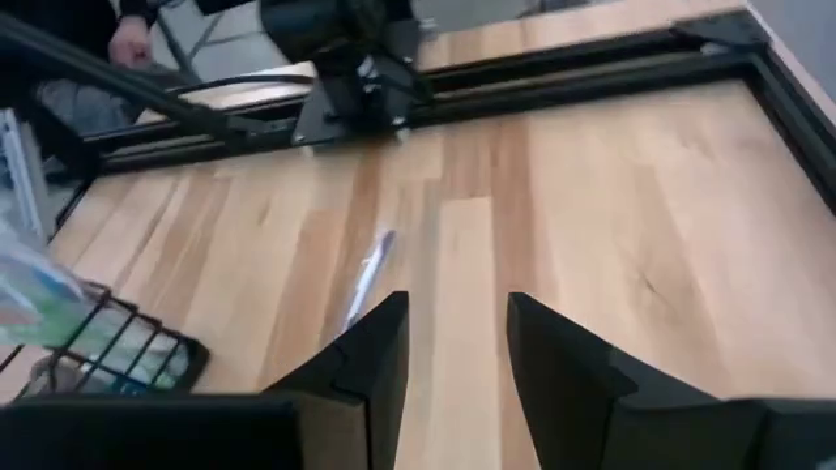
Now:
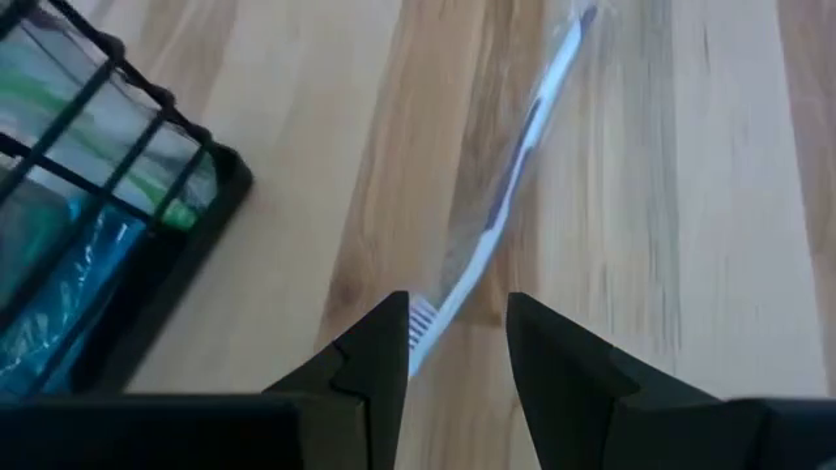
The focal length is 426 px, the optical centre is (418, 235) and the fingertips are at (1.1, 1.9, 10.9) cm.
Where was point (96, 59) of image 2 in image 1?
[126, 315]
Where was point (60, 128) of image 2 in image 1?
[108, 349]
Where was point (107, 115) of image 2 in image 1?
[130, 337]
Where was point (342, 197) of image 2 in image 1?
[258, 358]
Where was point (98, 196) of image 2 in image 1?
[122, 378]
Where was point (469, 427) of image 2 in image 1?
out of view
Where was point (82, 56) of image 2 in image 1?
[121, 315]
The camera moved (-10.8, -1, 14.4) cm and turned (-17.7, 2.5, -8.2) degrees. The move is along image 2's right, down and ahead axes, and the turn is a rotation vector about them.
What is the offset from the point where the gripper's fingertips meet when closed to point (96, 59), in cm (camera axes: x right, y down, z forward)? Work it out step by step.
Match in image 1: (126, 315)
Lens distortion: small
Corrected for the turn = (126, 315) rotated by (17.7, -2.5, 8.2) degrees = (97, 138)
Parallax in y = 138 - 59 = 79 px
Pixels from centre = 138 - 235 = -97 px
Depth = (focal length · move down - pixels from centre · move ahead) / parallax = (426 · (-1) - (-97) · 14.4) / 79 = (-426 - (-1396.8)) / 79 = 970.8 / 79 = 12.3 cm
Right of the camera ≈ -9.4 cm
Down from the camera ≈ -5.2 cm
Offset = (right, down, depth) - fingertips = (-9.4, -5.2, 12.3) - (1.1, 1.9, 10.9) = (-10.5, -7.1, 1.4) cm
Between the fingers? no
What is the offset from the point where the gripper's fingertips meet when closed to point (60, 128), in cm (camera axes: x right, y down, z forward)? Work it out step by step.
Match in image 1: (108, 349)
Lens distortion: too large to triangulate
Depth by eye ≈ 11.8 cm
Right of the camera = (x - centre x) · depth / focal length = (60 - 418) · 11.8 / 426 = -9.9 cm
Down from the camera = (y - centre y) · depth / focal length = (128 - 235) · 11.8 / 426 = -3.0 cm
Offset = (right, down, depth) - fingertips = (-9.9, -3.0, 11.8) - (1.1, 1.9, 10.9) = (-11.0, -4.9, 0.9) cm
Between the fingers? no
